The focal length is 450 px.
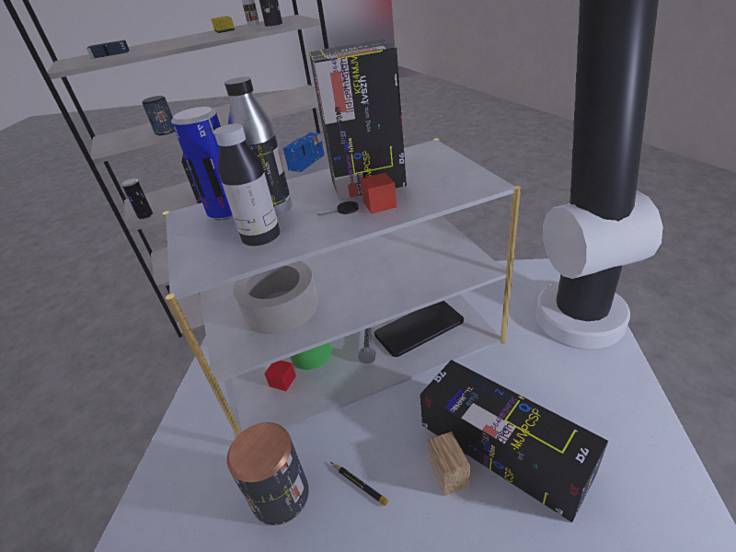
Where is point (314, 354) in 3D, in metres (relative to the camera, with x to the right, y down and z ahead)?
(-0.086, 0.126, 0.713)

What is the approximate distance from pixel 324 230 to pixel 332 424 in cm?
29.2

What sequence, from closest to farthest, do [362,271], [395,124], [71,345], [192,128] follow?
[192,128]
[395,124]
[362,271]
[71,345]

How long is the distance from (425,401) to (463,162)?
1.122 ft

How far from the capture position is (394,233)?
77.5 centimetres

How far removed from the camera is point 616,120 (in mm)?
543

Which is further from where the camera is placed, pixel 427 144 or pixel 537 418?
pixel 427 144

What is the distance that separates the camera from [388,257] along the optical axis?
71.9 centimetres

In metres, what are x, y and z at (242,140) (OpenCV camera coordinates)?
(-0.133, -0.143, 0.471)

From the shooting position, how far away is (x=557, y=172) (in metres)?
2.581

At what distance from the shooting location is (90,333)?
191.1 cm

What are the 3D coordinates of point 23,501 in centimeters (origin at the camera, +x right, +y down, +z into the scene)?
(-101.9, 66.8, 131.9)

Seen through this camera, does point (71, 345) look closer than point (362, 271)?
No

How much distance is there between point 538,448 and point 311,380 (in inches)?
13.84

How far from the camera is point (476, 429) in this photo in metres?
0.539

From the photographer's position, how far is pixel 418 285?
2.141ft

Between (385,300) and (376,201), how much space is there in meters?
0.153

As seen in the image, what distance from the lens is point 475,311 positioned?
0.794 m

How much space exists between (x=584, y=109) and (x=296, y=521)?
62.3cm

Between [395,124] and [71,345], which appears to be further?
[71,345]

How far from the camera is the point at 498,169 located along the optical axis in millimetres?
2700

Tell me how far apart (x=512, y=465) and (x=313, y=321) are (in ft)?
1.013

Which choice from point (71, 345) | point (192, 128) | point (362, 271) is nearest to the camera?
point (192, 128)
